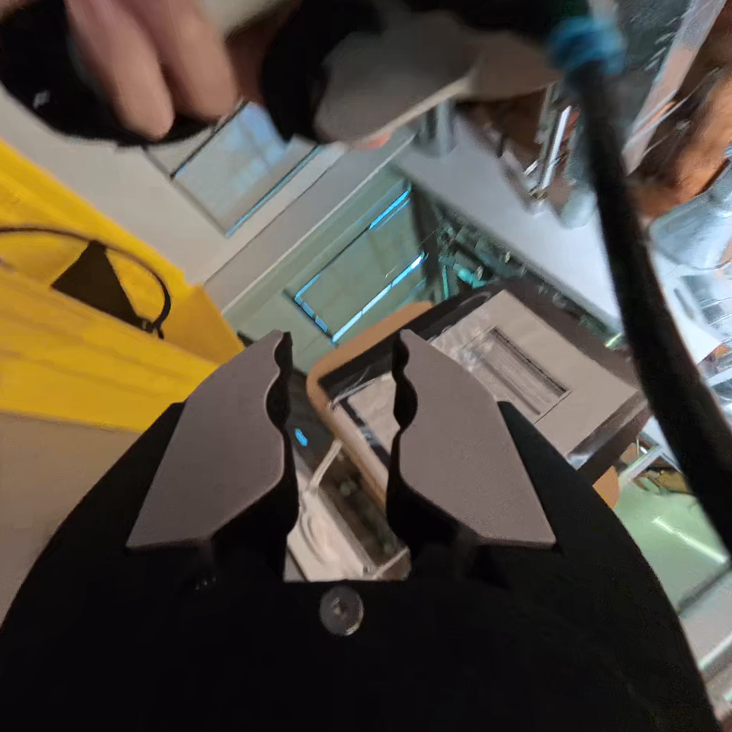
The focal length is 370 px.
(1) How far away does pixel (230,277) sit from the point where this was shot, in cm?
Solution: About 342.8 cm.
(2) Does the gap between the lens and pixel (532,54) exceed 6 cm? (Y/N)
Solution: Y
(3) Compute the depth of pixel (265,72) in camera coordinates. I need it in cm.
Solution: Looks like 11.5 cm.
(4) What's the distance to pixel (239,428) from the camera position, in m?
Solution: 0.084 m or so.
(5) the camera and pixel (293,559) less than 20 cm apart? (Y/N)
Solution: N
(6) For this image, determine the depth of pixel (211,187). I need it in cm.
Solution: I'd estimate 293.5 cm.
